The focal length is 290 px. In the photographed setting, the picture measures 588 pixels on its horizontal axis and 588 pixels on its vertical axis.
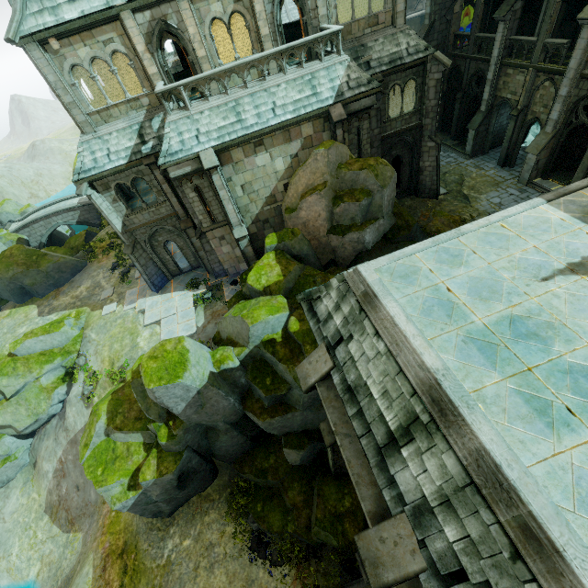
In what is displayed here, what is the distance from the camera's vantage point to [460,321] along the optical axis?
16.6 ft

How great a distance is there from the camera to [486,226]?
640cm

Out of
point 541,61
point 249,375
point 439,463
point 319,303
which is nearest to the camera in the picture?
point 439,463

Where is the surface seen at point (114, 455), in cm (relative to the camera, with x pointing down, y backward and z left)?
(725, -1321, 807)

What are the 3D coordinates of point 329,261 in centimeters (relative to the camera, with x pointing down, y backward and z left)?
(-189, -1705, -205)

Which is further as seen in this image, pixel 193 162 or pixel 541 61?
pixel 541 61

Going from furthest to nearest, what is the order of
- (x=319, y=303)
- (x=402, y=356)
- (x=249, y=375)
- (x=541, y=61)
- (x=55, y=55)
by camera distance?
(x=541, y=61) > (x=55, y=55) > (x=249, y=375) > (x=319, y=303) > (x=402, y=356)

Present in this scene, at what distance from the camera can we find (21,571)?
60.2ft

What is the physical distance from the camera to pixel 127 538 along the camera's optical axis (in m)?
14.7

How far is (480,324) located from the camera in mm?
4930

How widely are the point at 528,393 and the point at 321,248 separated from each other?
13.3 m

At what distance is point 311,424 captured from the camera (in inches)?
497

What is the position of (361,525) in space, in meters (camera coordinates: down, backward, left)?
(9.49, -12.03, -2.76)

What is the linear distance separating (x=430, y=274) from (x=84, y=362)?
71.1ft

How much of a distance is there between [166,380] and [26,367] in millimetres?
16146

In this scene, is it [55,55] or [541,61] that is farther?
[541,61]

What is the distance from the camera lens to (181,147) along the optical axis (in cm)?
1445

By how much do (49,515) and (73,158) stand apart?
79542 millimetres

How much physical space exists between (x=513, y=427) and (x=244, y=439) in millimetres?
12719

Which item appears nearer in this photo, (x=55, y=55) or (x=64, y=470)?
(x=55, y=55)

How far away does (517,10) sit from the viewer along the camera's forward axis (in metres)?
19.1

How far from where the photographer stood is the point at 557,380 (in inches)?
162

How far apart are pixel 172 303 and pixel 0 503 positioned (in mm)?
18811
